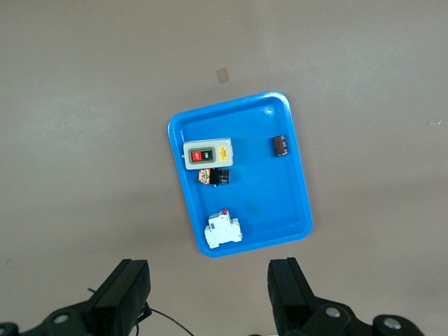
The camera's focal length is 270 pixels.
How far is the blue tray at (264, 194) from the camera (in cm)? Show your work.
Real size ~ 32.6 cm
Opposite edges: (224, 102), (259, 247)
Size in pixels = sqrt((259 - 224)**2 + (247 - 102)**2) = 149 px
Distance = focal length * real size / size in pixels = 270 * 32.6 / 149 = 59.1 cm
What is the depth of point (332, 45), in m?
0.569
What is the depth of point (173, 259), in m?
0.651
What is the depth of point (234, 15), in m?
0.565
